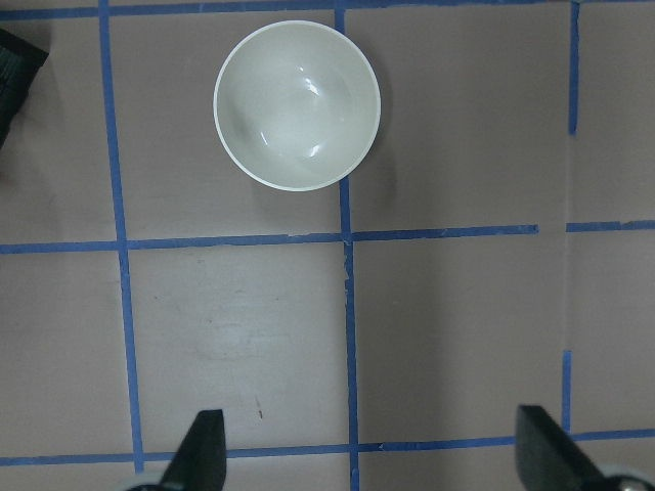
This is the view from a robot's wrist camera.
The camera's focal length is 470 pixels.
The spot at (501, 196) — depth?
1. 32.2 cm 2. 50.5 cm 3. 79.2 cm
2
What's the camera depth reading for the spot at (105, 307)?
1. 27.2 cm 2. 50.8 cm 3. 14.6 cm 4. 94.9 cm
2
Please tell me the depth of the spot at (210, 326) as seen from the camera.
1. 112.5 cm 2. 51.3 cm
2
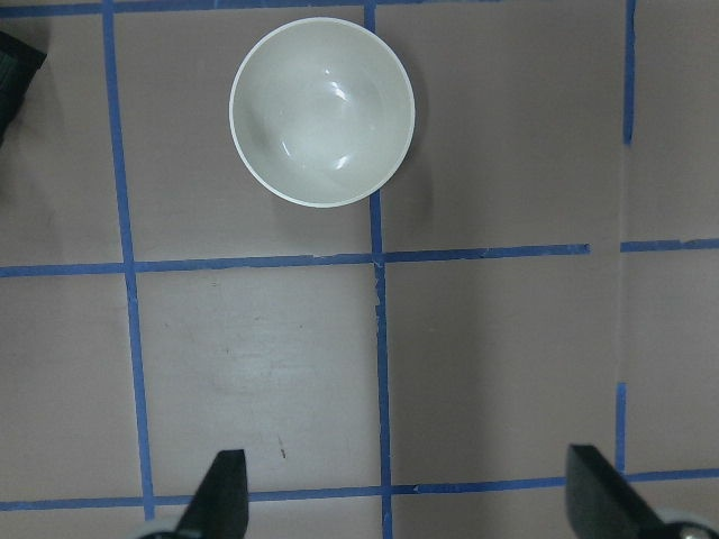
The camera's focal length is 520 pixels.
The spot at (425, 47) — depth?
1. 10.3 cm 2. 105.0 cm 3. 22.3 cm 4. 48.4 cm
4
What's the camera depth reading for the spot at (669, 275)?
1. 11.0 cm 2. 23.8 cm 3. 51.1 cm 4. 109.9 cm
3
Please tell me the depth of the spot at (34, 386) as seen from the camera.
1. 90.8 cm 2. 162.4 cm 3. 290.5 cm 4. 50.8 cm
4
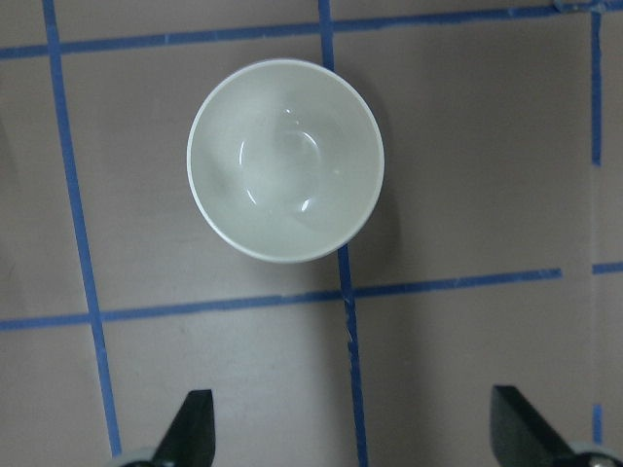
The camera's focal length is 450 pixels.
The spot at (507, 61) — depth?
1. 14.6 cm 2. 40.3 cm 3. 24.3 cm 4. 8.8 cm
2
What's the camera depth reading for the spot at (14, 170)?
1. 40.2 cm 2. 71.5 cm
1
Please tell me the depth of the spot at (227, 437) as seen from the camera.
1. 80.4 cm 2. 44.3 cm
2
